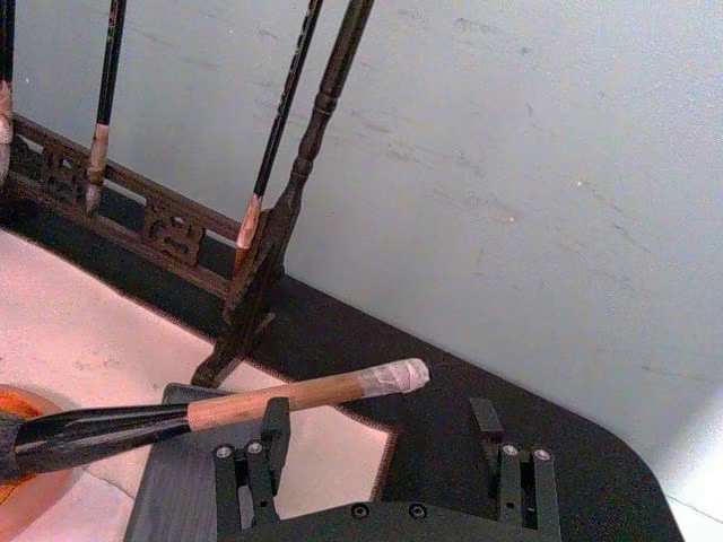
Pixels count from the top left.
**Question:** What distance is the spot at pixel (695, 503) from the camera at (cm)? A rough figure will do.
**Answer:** 46

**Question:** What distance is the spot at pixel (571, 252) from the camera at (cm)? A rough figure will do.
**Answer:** 41

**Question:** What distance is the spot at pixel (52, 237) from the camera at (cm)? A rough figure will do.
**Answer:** 39

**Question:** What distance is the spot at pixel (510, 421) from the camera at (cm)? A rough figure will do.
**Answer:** 40

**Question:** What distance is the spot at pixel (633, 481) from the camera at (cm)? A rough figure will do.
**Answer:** 39

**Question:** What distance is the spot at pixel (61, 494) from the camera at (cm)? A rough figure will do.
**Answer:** 23

